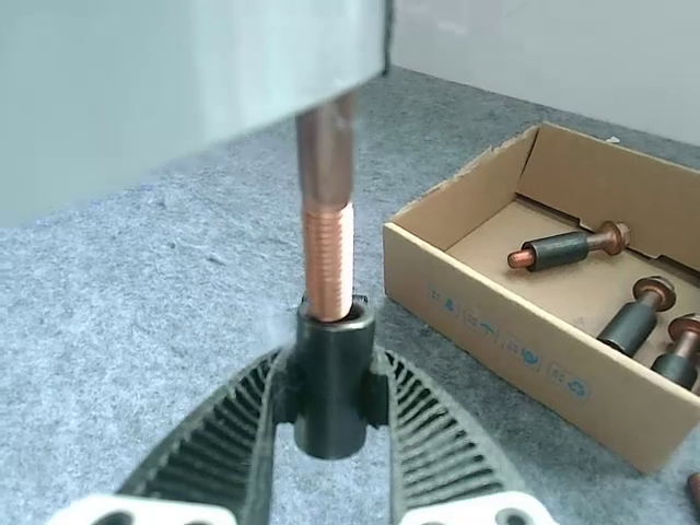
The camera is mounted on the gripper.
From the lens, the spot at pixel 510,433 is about 8.6 inches away.
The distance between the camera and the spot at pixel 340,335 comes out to 4.2 inches.
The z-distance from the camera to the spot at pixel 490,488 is 3.2 inches.
